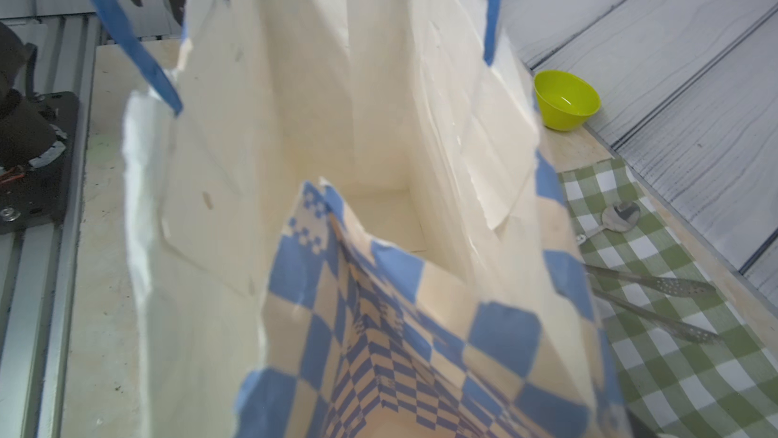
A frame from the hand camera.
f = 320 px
How far away from the viewer does the green checked cloth near (x=717, y=395) sit?
(A) 298 mm
(B) 139 mm
Answer:
(A)
Work out how far left or right the green checked cloth near (x=717, y=395) is from the claw.
(A) right: 285 mm
(B) left: 285 mm
Answer:
(A)
